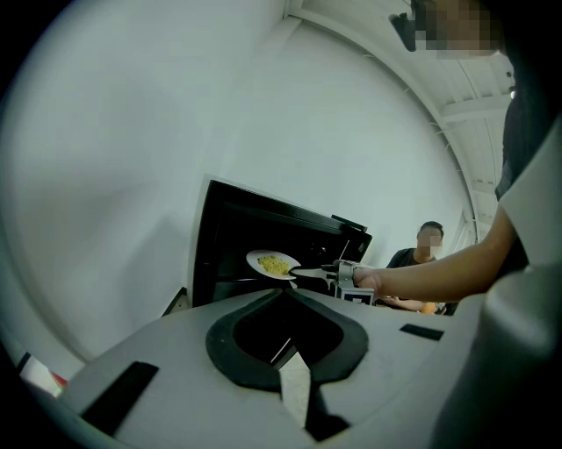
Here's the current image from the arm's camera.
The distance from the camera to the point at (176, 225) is 26.3 inches.
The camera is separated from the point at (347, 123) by 33.0 inches.
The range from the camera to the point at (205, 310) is 2.8 inches.
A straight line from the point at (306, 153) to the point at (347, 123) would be 17.9 inches long.
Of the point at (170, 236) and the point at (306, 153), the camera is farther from the point at (306, 153).
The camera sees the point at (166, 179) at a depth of 19.1 inches.
